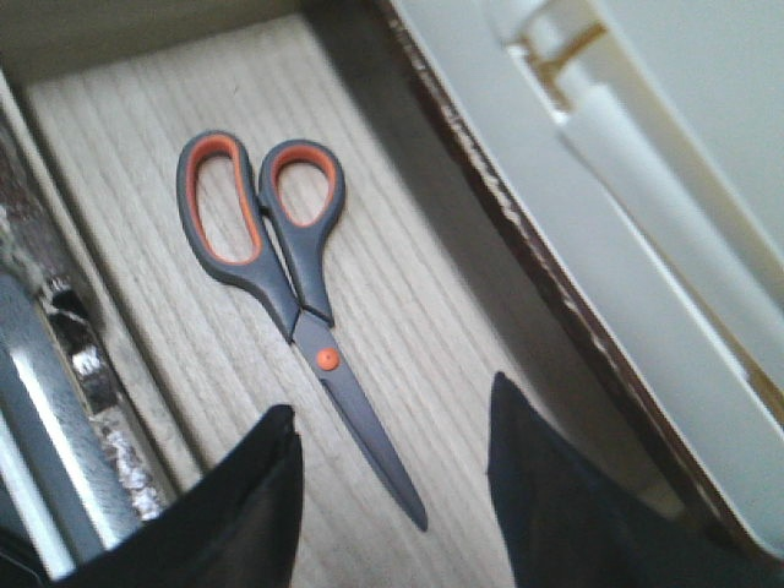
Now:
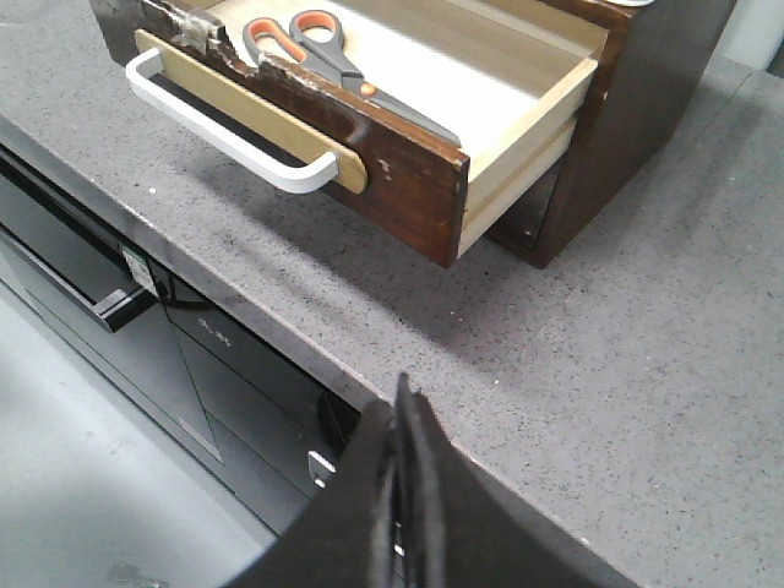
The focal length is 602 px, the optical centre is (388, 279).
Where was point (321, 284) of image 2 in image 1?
hidden
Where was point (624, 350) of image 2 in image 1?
out of view
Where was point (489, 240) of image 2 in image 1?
hidden
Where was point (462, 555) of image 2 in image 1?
on the gripper
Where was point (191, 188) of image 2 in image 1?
hidden
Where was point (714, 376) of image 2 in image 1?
out of view
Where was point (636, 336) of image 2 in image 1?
out of view
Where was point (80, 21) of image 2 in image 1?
out of view
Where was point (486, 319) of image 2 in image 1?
out of view
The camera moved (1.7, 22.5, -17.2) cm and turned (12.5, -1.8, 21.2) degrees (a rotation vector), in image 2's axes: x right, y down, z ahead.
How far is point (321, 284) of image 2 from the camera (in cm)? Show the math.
Same point in image 1: hidden, so can't triangulate
Depth ~ 46.7 cm
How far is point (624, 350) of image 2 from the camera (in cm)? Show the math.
Same point in image 1: out of view, so can't triangulate
Depth ~ 43.9 cm
